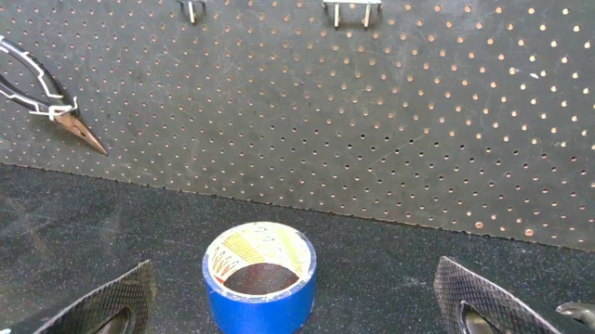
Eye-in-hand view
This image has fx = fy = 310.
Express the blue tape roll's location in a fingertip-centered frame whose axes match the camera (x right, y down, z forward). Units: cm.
-1.6, 7.3, 12.1
